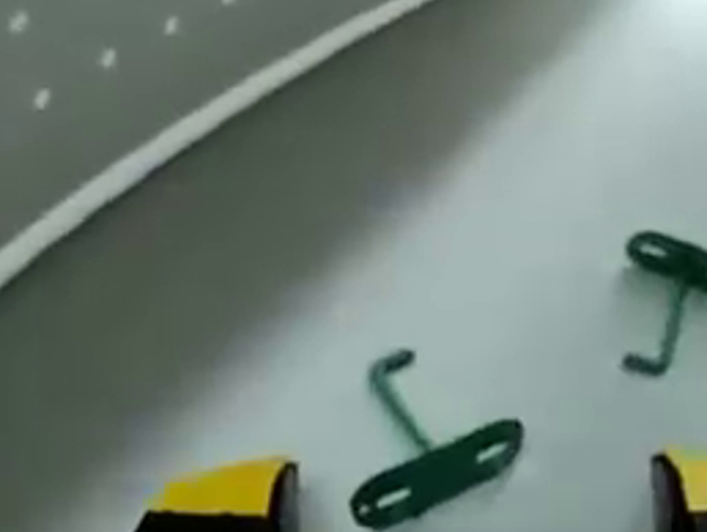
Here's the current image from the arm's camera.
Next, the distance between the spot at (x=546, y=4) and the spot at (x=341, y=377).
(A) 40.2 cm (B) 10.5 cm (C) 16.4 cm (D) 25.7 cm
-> D
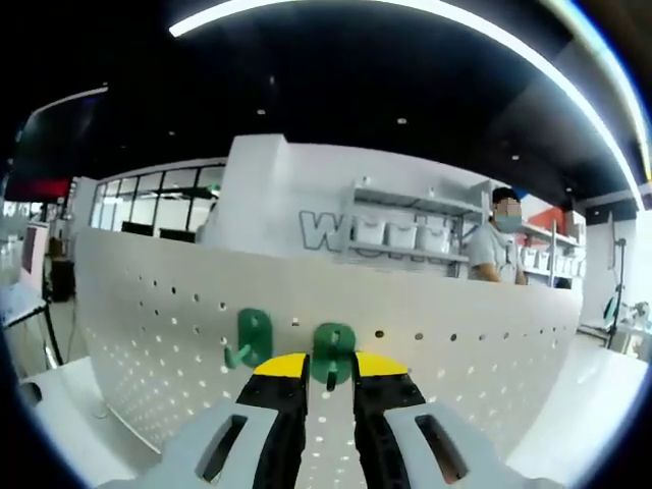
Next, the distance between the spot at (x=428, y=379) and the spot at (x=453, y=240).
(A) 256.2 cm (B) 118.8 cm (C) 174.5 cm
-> A
